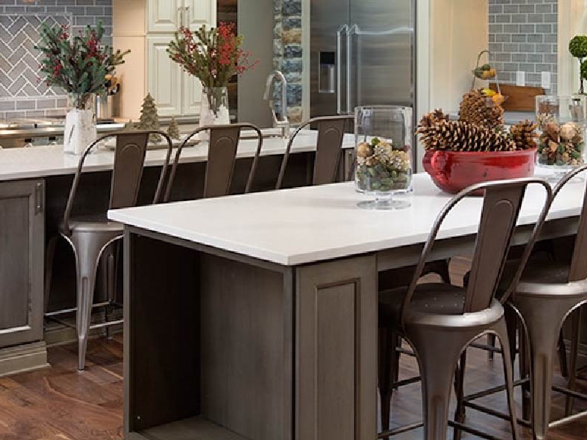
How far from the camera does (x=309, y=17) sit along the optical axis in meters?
8.38

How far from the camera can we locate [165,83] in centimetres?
744

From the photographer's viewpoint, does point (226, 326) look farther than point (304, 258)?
Yes

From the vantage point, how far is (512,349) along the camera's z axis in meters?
3.90

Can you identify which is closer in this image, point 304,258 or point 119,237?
point 304,258

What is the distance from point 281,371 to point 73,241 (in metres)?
1.84

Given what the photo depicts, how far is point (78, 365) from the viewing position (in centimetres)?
467

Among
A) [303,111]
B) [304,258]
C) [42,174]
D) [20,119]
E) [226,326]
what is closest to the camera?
[304,258]

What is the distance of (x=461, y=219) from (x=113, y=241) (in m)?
1.87

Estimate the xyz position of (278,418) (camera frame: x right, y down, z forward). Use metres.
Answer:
(-0.04, 0.53, 3.14)

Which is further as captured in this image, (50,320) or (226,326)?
(50,320)

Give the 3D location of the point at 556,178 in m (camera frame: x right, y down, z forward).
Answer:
(0.91, -0.14, 4.03)

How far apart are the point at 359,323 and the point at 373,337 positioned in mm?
77

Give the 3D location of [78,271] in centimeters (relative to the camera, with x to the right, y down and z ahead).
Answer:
(-86, 21, 468)

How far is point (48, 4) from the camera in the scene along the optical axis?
23.8 feet

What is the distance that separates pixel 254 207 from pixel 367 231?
53 centimetres

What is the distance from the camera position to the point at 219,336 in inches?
134

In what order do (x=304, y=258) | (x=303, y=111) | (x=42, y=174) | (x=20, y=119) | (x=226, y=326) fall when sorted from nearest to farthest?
1. (x=304, y=258)
2. (x=226, y=326)
3. (x=42, y=174)
4. (x=20, y=119)
5. (x=303, y=111)

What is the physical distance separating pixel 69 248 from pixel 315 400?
247 centimetres

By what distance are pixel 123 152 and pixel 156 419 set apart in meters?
1.39

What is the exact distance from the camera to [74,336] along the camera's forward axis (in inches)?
199

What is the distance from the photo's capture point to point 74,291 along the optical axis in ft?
17.1

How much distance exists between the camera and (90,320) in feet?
16.1
